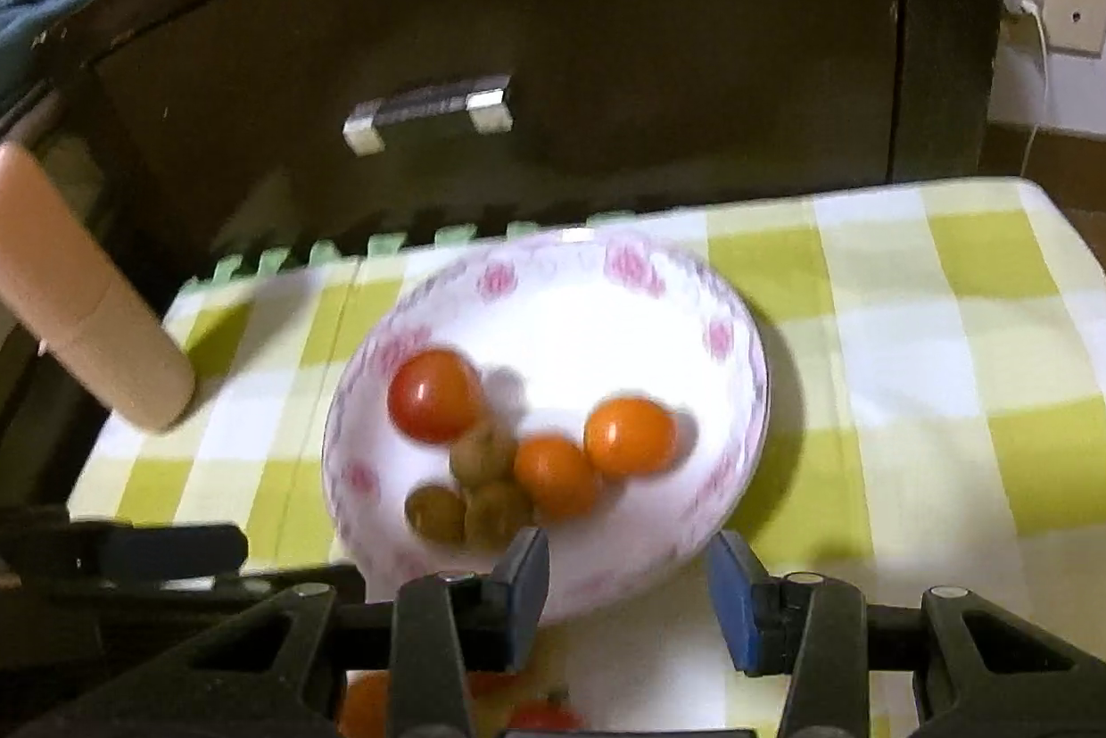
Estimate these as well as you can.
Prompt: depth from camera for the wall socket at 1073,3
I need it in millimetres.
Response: 497 millimetres

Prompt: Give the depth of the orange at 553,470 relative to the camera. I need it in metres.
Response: 0.232 metres

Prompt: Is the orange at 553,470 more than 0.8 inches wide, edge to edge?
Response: yes

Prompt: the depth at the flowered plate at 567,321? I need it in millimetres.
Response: 302 millimetres

